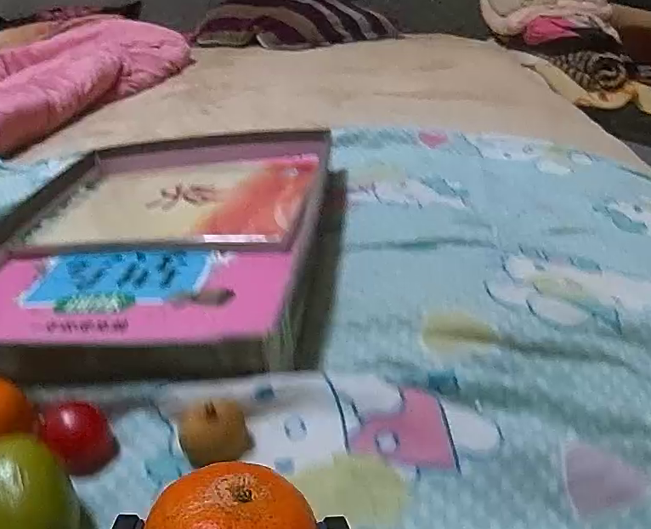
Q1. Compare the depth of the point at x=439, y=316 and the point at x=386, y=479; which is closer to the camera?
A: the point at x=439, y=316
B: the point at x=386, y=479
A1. B

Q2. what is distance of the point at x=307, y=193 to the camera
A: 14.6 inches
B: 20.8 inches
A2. A

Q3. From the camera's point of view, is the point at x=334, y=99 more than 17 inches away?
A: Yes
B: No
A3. A

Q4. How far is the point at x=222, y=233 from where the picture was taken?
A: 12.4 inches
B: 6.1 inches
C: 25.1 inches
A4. A

